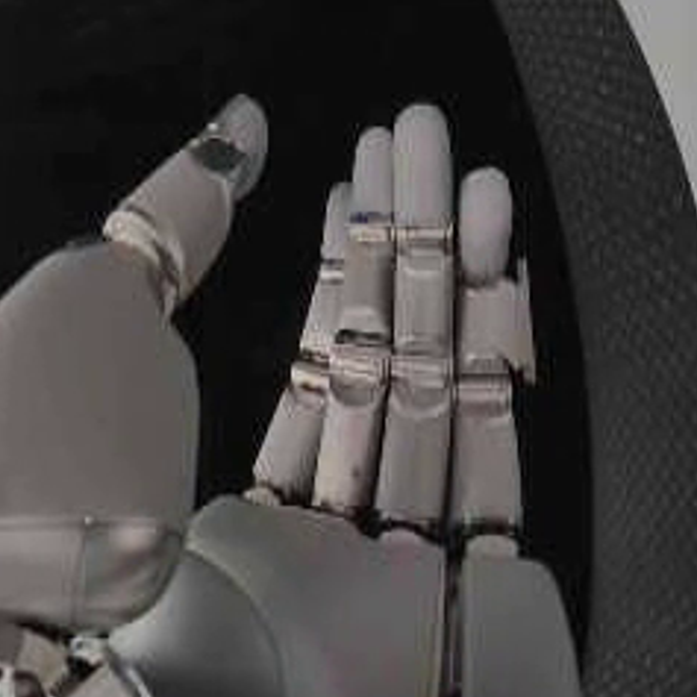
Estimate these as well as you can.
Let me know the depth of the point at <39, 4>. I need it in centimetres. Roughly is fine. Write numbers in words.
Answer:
fifty-eight centimetres
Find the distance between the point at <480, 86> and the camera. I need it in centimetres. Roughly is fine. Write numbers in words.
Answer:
fifty-two centimetres
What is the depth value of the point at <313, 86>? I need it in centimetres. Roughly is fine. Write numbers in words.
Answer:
fifty-four centimetres
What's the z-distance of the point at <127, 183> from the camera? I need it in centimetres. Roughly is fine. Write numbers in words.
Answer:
fifty-three centimetres
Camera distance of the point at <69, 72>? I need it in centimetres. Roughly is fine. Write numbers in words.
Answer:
fifty-six centimetres
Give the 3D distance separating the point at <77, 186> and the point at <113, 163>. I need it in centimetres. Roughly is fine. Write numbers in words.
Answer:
seven centimetres
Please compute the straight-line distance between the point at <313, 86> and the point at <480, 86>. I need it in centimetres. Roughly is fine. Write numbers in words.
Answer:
twenty-four centimetres
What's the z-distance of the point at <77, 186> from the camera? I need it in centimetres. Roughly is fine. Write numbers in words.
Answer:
fifty-three centimetres
